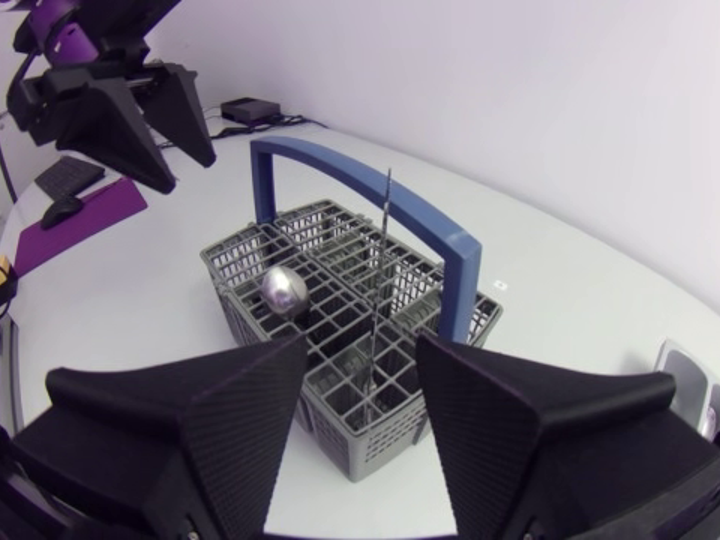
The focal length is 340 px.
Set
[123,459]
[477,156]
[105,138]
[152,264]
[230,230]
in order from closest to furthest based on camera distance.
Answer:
[123,459] → [105,138] → [152,264] → [230,230] → [477,156]

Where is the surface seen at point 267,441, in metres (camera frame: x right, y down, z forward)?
(-0.027, 0.051, 0.089)

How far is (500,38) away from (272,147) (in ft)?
1.769

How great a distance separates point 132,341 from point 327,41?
86.4cm

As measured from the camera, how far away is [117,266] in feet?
1.468

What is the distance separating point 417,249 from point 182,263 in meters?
0.349

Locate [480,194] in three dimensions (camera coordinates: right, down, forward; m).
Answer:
(0.239, -0.149, 0.634)

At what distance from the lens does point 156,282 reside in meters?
0.425

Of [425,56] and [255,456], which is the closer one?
[255,456]

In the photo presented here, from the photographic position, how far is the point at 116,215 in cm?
56.5

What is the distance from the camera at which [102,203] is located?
609mm

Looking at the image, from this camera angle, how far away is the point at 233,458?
0.218 feet

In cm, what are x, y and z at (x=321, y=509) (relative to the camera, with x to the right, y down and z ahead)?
(-3.2, 19.5, 22.6)

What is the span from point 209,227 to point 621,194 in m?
0.729

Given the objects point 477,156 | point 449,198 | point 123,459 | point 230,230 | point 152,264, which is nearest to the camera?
point 123,459

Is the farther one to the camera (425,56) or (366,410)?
(425,56)

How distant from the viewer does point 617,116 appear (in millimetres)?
413

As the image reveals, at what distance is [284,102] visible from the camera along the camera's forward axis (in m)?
1.050

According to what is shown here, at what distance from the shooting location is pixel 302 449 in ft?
0.880

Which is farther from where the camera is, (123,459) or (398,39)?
(398,39)

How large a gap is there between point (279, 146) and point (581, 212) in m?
0.579

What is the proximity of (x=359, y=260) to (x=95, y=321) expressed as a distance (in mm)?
377

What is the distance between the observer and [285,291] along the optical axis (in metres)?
0.216
